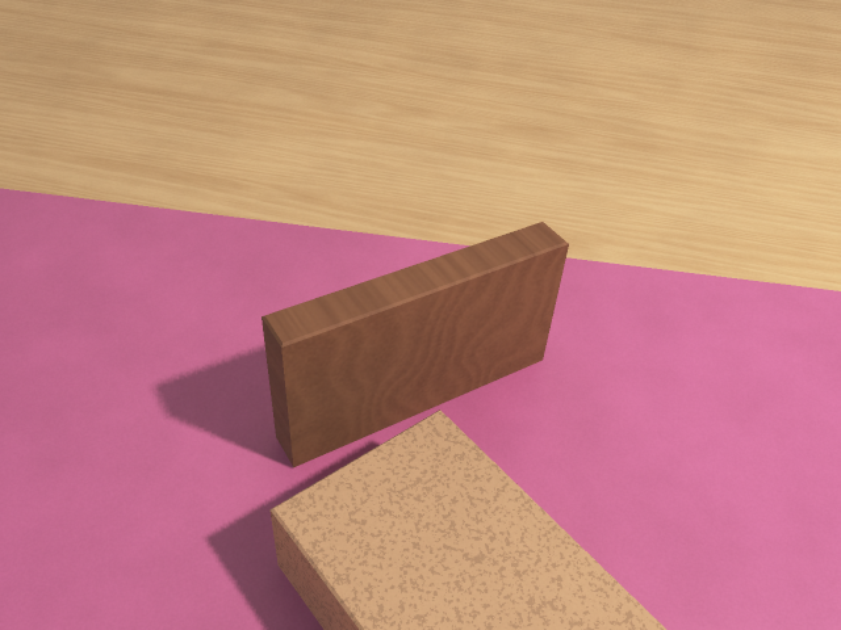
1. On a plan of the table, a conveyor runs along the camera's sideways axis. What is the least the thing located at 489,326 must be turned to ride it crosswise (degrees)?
approximately 56 deg
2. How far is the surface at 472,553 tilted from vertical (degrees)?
approximately 90 deg
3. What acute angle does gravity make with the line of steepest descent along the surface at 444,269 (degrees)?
approximately 90 deg
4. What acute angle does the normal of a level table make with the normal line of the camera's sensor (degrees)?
approximately 48 deg
